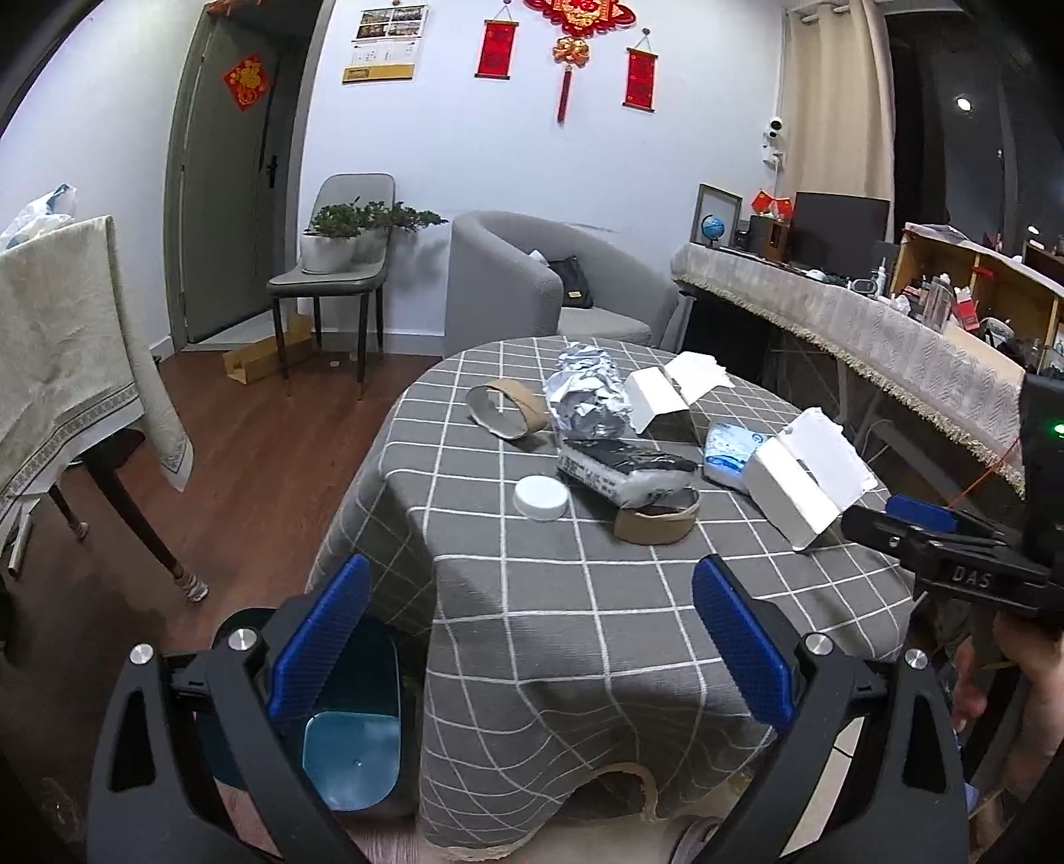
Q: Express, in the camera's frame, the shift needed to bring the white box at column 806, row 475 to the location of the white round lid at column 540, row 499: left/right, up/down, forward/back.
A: 18.2 centimetres to the left / 0.9 centimetres down / 0.6 centimetres back
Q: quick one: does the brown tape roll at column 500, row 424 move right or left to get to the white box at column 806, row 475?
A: right
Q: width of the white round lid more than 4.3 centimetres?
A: no
